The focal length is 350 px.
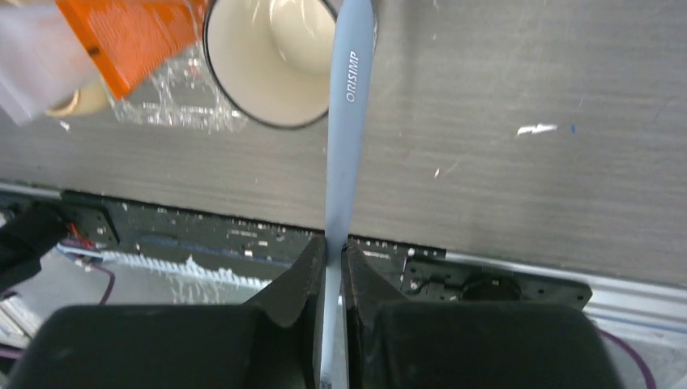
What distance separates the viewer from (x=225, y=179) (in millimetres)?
403

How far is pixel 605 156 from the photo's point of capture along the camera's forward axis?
0.961 feet

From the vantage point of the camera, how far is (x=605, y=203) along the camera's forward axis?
1.046 feet

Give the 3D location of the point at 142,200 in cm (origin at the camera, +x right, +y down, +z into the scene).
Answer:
(-26.1, 0.2, 46.1)

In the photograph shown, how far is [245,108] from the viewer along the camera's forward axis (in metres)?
0.227

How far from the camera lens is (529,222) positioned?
0.349 m

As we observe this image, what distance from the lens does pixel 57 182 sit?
0.474m

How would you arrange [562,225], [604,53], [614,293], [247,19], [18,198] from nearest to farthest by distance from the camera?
[247,19]
[604,53]
[562,225]
[614,293]
[18,198]

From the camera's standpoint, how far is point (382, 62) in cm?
28.6

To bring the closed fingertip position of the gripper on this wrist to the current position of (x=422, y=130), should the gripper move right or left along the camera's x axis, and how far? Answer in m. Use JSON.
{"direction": "right", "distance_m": 0.078}

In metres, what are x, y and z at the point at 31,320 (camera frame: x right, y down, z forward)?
(-0.705, 0.278, 0.793)

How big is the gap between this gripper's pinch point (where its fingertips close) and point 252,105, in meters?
0.124

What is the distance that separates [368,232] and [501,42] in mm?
231

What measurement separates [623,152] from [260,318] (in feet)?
1.168

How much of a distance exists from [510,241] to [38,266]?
0.594 m

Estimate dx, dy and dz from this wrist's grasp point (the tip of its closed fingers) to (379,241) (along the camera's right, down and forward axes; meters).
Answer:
(0.050, 0.032, 0.262)

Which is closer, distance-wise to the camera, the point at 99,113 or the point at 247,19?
the point at 247,19

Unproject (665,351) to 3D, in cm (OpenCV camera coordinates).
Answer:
(38.8, 18.1, 41.3)

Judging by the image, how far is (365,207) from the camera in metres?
0.383

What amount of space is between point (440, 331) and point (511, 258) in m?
0.398

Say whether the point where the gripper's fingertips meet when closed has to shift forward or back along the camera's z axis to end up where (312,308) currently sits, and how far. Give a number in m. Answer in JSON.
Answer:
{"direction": "back", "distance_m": 0.078}

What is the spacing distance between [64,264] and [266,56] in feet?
1.917

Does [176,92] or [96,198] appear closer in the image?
[176,92]

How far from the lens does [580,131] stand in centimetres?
28.5

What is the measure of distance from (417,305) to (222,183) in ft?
1.318

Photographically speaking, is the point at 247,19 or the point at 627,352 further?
the point at 627,352

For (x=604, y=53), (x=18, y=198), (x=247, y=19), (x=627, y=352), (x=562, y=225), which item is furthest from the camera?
(x=18, y=198)
